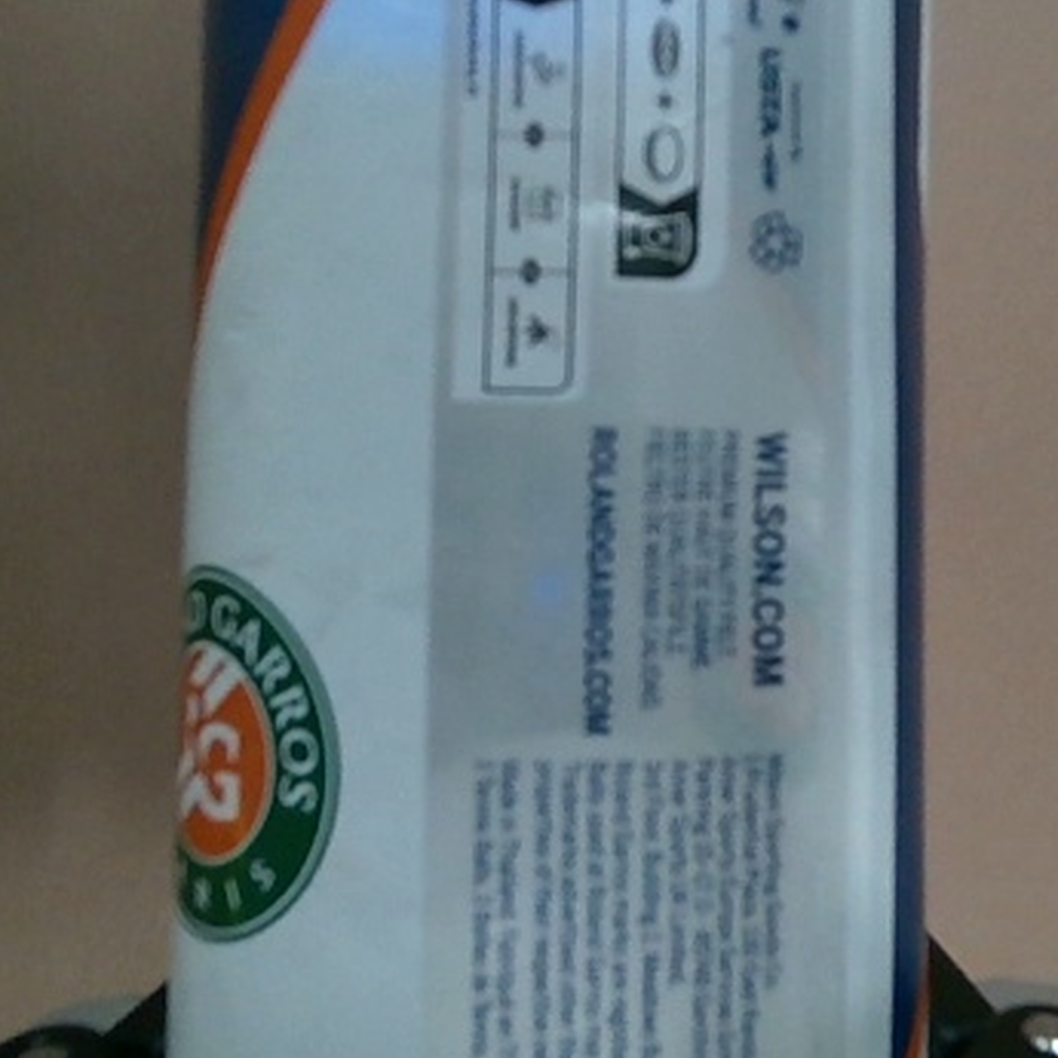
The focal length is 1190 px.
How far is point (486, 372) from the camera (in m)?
0.088
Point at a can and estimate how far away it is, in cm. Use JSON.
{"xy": [550, 731], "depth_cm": 8.7}
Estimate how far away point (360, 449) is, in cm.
8.8
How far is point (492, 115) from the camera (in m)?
0.088
